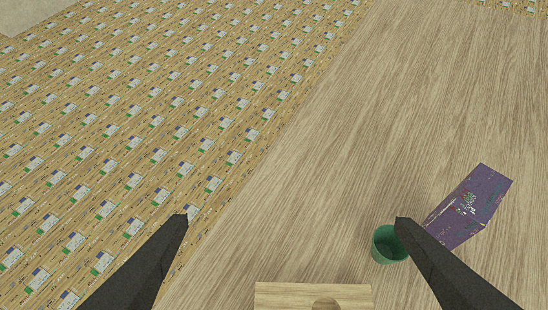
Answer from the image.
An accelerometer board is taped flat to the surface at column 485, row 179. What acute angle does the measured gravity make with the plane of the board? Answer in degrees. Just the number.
90
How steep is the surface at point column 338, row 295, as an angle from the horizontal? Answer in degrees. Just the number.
0
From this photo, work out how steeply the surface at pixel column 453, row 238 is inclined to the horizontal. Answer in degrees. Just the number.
90
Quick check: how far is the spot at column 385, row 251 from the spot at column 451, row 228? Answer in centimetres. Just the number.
13.8
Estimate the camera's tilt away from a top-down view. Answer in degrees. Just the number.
36
